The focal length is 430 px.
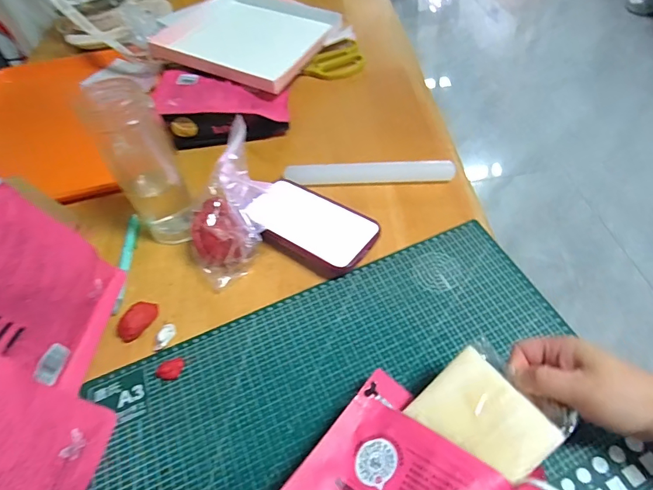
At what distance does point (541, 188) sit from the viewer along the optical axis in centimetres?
144.5

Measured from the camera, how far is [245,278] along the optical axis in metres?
0.495

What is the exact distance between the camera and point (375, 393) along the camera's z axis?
0.366m

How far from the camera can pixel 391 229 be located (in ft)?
1.674

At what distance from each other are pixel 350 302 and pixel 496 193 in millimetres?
1184

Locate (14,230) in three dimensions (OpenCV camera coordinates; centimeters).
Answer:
(-25.7, -1.3, 38.8)

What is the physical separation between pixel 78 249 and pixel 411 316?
1.094 ft

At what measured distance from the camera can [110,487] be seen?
1.261ft

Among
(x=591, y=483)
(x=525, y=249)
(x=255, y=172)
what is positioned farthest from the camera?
(x=525, y=249)

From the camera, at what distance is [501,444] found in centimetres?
30.1

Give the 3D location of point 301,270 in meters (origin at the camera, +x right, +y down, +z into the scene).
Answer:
(-0.025, 0.027, 0.488)

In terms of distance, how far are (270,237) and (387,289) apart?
14.7 cm

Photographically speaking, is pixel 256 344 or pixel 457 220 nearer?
pixel 256 344

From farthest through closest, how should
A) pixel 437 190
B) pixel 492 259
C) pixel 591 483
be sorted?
pixel 437 190, pixel 492 259, pixel 591 483

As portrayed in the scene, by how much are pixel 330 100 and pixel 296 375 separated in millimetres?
443

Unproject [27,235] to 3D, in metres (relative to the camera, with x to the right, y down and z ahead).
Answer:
(-0.253, -0.010, 0.399)

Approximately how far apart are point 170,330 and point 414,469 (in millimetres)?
273

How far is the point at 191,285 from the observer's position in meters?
0.501

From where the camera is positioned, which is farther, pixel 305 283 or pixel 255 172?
pixel 255 172

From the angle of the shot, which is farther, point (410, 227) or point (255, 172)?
point (255, 172)

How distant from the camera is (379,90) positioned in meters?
0.689

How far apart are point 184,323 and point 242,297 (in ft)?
0.204

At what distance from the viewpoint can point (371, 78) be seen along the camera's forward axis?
2.347 feet
